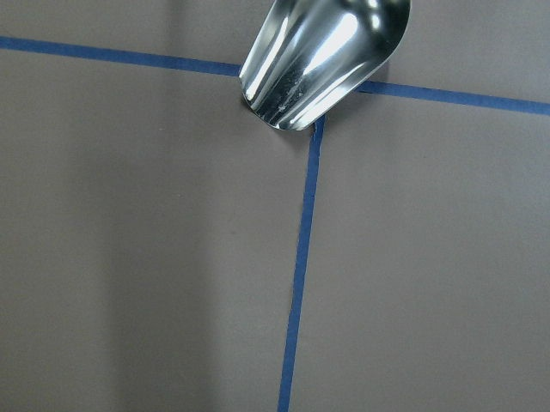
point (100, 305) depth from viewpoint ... 35 cm
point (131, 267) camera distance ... 35 cm
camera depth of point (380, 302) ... 36 cm
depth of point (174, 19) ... 33 cm
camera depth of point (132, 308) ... 35 cm
